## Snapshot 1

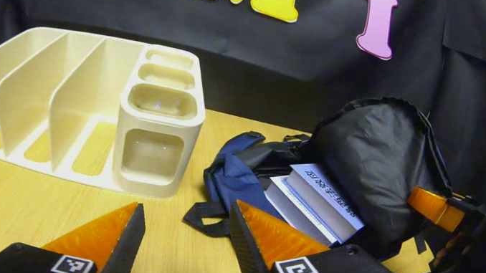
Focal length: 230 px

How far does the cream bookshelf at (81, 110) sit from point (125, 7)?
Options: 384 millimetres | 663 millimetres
384 millimetres
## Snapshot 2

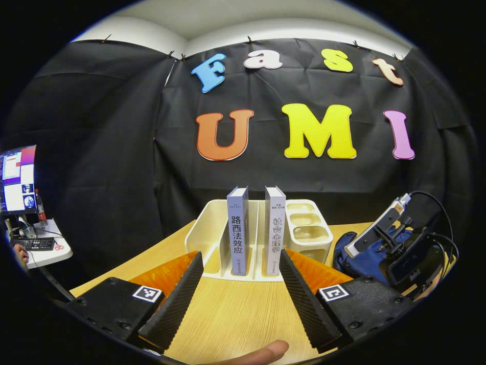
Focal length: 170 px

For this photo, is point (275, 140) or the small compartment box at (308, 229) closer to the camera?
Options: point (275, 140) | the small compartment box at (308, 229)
the small compartment box at (308, 229)
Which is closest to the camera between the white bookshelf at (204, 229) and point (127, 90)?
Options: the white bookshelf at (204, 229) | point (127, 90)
the white bookshelf at (204, 229)
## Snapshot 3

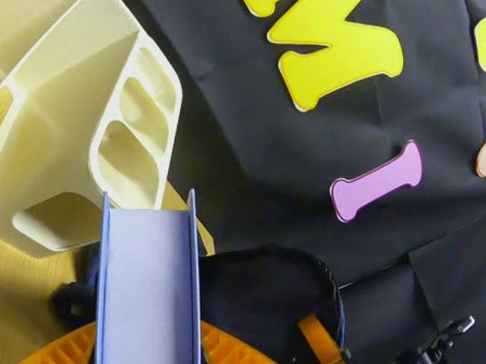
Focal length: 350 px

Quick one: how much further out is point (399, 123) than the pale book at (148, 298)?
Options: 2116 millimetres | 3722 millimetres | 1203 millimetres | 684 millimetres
684 millimetres
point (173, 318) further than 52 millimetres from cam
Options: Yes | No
Yes
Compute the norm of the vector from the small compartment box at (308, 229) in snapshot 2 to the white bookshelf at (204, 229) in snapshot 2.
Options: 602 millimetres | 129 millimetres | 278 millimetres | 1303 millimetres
278 millimetres
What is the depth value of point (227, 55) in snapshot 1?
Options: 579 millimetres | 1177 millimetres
579 millimetres
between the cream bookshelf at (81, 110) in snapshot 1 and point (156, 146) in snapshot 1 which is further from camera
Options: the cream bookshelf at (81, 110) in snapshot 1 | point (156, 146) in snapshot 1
the cream bookshelf at (81, 110) in snapshot 1
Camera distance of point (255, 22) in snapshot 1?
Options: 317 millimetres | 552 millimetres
552 millimetres
